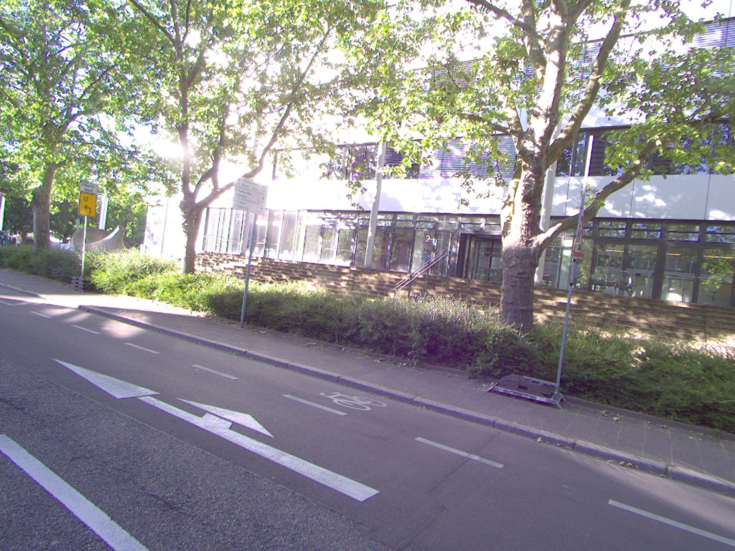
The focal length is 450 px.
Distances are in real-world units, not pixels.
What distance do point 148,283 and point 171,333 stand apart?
190 inches

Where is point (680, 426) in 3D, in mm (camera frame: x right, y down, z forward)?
(4560, 2119, 6457)

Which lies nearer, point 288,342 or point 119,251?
point 288,342

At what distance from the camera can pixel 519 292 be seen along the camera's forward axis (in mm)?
8515

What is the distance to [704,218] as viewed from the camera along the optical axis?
17.0 m

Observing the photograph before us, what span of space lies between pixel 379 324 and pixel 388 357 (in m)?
0.72

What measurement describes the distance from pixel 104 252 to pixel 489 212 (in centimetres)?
1666

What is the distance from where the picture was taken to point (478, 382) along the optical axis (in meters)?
7.92

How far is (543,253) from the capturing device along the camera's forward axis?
8.70 m

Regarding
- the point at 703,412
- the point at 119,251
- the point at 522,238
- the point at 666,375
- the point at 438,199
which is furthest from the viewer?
the point at 438,199

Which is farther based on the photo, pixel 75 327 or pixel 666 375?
pixel 75 327

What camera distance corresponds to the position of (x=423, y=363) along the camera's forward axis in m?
8.76

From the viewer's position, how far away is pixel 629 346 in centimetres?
829

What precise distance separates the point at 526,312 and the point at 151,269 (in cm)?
1273

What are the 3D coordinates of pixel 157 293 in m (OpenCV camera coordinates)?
(-6.29, 0.52, 13.72)

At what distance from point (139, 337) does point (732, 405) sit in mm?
10207

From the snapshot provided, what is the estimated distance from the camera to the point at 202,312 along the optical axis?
12.8 meters

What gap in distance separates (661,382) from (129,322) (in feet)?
36.0

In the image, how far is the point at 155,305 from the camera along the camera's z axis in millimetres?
13437

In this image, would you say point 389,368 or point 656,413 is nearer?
point 656,413

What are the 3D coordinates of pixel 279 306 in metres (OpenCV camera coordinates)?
(-2.23, 0.77, 11.64)

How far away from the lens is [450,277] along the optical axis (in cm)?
1819

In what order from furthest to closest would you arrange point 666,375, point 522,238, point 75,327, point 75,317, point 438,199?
1. point 438,199
2. point 75,317
3. point 75,327
4. point 522,238
5. point 666,375
